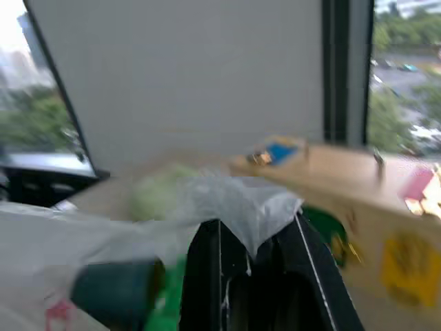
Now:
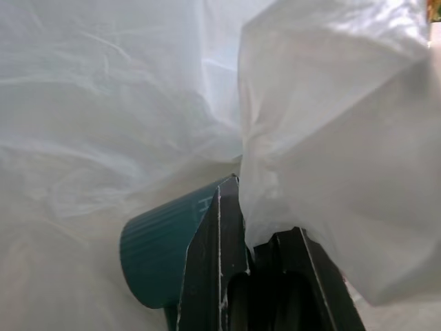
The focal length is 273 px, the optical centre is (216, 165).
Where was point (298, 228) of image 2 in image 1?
moved
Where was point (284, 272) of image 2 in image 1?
on the gripper
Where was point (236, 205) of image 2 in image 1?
moved
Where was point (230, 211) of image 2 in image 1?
moved
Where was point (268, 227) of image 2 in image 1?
moved
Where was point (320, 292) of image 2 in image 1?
on the gripper
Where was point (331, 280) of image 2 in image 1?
on the gripper
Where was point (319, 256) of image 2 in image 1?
on the gripper
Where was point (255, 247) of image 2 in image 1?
on the gripper
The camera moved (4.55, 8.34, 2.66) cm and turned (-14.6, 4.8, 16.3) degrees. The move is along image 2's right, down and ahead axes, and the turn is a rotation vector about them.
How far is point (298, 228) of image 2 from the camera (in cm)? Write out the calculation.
In image 1: it moved, so can't triangulate
Depth ~ 6.5 cm
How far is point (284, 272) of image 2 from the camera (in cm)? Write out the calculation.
In image 1: it moves with the camera, so can't triangulate
Depth ~ 6.0 cm
